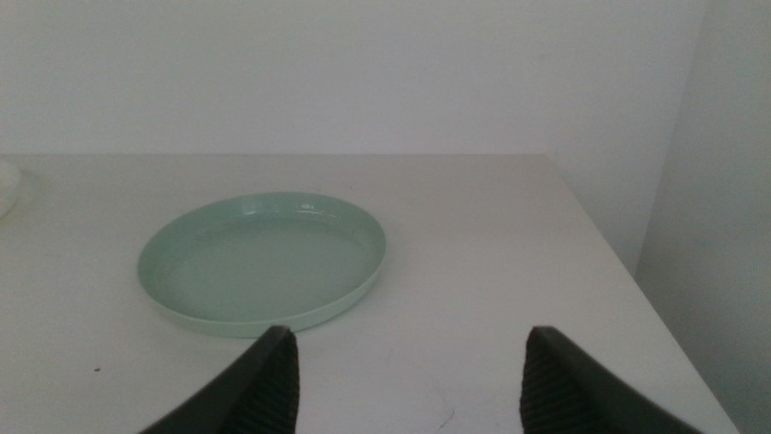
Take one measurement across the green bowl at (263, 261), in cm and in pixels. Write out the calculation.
Physical size ≈ 18.4 cm
Edge pixels: (142, 284), (385, 243)
Apparent size = √((385 - 142)² + (284 - 243)²) = 246 px
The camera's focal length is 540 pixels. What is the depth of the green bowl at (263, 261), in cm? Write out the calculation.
Depth = focal length × physical size / apparent size = 540 × 18.4 / 246 = 40.4 cm
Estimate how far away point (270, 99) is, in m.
0.614
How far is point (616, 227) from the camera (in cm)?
69.9
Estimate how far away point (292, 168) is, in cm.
61.0
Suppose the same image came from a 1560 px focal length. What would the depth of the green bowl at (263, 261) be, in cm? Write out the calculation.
Depth = focal length × physical size / apparent size = 1560 × 18.4 / 246 = 116.7 cm
